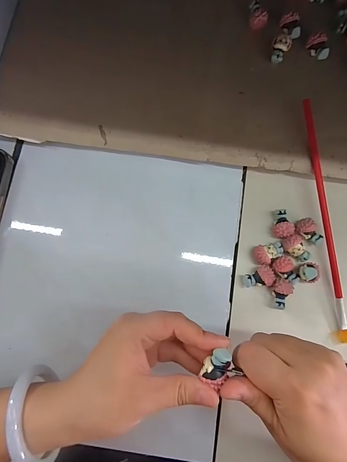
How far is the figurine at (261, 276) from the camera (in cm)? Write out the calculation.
Endpoints: (241, 277), (275, 276)
Actual span ≈ 3.4 cm
Span in the image = √((275 − 241)² + (277 − 276)²) = 34 px
Focal length ≈ 260 px
Distance from the camera = focal length × actual span / span in the image = 260 × 3.4 / 34 = 26.0 cm
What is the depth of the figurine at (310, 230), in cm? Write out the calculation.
Endpoints: (301, 219), (316, 243)
Actual span ≈ 3.0 cm
Span in the image = √((316 − 301)² + (243 − 219)²) = 28 px
Distance from the camera = focal length × actual span / span in the image = 260 × 3.0 / 28 = 27.9 cm
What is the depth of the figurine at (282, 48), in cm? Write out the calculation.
Endpoints: (287, 33), (272, 63)
Actual span ≈ 3.6 cm
Span in the image = √((287 − 272)² + (63 − 33)²) = 34 px
Distance from the camera = focal length × actual span / span in the image = 260 × 3.6 / 34 = 27.5 cm
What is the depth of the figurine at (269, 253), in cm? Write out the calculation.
Endpoints: (251, 252), (283, 252)
Actual span ≈ 3.3 cm
Span in the image = 283 − 251 = 32 px
Distance from the camera = focal length × actual span / span in the image = 260 × 3.3 / 32 = 26.8 cm
